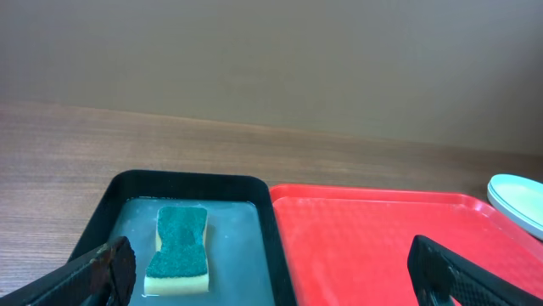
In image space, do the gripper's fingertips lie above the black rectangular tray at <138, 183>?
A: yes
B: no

B

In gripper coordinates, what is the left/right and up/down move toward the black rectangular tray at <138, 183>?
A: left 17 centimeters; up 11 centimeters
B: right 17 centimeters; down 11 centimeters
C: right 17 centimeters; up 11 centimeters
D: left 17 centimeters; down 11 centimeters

D

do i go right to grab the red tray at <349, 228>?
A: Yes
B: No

A

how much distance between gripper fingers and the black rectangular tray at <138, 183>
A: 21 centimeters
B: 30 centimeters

B

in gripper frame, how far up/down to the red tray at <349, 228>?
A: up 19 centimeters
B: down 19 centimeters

B

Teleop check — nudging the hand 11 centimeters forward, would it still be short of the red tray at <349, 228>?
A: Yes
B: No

A

